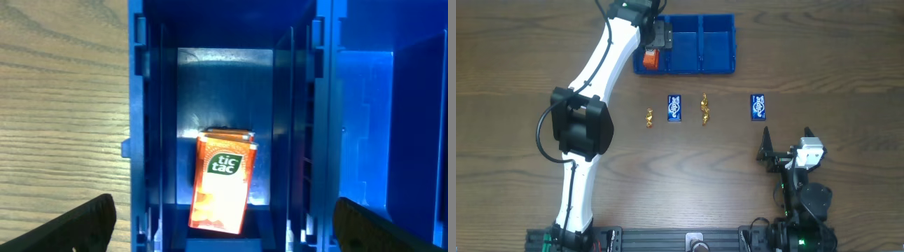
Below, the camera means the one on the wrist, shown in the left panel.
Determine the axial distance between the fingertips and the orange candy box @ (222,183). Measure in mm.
43 mm
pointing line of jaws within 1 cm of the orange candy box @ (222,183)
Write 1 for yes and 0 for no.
0
